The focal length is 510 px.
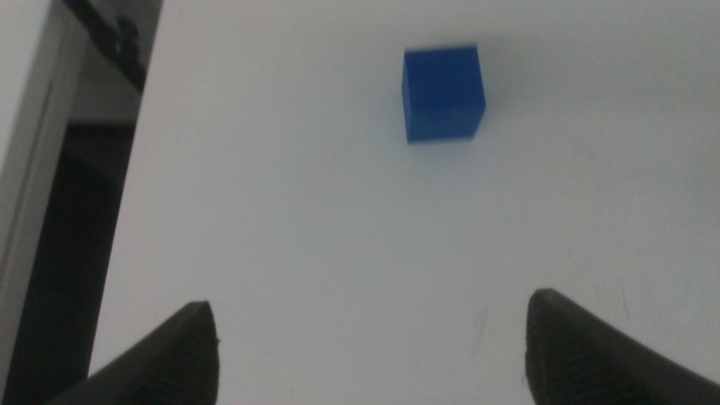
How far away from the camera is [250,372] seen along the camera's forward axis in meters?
0.332

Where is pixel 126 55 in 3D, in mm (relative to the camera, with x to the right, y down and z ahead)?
(-218, -138, 481)

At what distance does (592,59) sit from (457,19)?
109mm

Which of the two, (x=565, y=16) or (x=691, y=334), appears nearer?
(x=691, y=334)

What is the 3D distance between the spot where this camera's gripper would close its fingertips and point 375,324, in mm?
223

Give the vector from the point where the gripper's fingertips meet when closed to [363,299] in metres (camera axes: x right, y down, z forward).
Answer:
(-0.001, 0.034, 0.223)

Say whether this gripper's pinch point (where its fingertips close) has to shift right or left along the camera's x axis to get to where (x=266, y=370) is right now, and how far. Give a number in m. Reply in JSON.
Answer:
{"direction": "left", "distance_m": 0.065}

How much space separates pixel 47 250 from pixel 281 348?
215 mm

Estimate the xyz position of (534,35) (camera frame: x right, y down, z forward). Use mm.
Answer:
(139, -133, 407)

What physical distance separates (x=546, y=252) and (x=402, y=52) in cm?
19.1

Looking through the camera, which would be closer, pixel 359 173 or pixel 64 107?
pixel 359 173

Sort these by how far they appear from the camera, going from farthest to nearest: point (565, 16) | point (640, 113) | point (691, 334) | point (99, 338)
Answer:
point (565, 16) > point (640, 113) > point (99, 338) > point (691, 334)

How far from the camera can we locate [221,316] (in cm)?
34.5

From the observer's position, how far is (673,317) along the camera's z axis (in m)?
0.327

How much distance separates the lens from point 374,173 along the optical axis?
373 millimetres

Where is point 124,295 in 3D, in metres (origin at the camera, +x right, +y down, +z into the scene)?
(-0.162, 0.064, 0.353)

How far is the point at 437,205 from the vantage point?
0.362 m

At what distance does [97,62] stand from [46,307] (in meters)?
0.243

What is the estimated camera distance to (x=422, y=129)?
35.7 centimetres

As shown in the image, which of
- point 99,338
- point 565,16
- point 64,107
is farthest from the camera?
point 64,107

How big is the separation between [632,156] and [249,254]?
281 mm

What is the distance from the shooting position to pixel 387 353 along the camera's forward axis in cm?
33.1

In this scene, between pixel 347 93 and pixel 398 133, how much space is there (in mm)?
53

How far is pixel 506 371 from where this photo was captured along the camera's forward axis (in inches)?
12.73

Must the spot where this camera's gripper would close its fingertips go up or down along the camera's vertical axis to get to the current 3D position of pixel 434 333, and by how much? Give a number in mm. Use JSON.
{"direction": "down", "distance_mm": 54}

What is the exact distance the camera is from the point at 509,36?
1.340 feet

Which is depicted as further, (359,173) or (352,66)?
(352,66)
